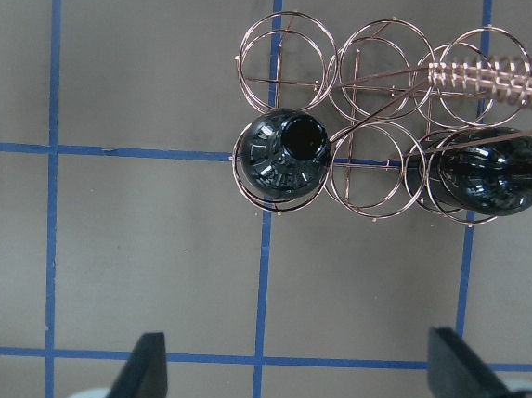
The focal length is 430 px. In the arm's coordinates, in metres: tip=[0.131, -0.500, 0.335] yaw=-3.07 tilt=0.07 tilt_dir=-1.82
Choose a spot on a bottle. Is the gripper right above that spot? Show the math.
Bottle: at (285, 144)
Spot straight below the gripper: (267, 223)
Gap right in the picture ≈ 0.003 m
Gap up in the picture ≈ 0.076 m
Picture right, in the arm's axes = (cos(yaw), sin(yaw)) = (cos(-3.07), sin(-3.07)) = (-0.997, -0.072)
Picture up, in the arm's axes = (-sin(yaw), cos(yaw)) = (0.072, -0.997)
Move = gap right × picture right + gap up × picture up = 0.003 × (-0.997, -0.072) + 0.076 × (0.072, -0.997) = (0.002, -0.076) m
Goal = tip + move = (0.131, -0.500) + (0.002, -0.076) = (0.133, -0.576) m
Length of the move = √(0.002² + (-0.076)²) = 0.076 m
Lined up (within 0.02 m)? 0.076 ≥ 0.02, so no
